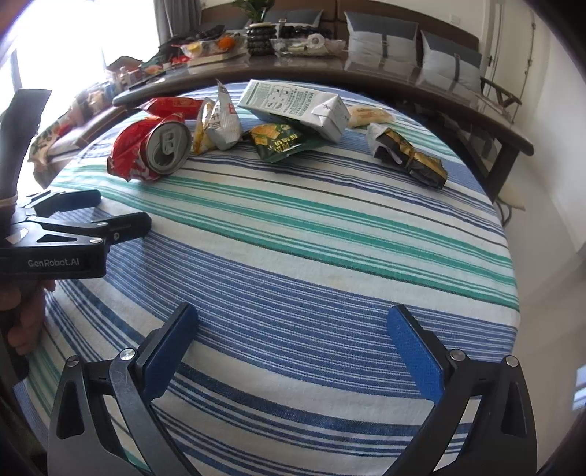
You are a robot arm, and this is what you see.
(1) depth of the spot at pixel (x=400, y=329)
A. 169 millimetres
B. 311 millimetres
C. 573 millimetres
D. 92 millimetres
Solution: D
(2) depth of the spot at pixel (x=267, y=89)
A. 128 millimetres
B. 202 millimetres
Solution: B
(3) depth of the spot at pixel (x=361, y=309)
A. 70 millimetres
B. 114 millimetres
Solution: B
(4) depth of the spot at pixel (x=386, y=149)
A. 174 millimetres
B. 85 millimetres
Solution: A
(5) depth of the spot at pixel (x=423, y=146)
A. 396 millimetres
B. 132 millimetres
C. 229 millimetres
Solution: C
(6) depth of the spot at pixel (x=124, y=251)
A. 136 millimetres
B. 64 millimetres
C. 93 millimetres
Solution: A
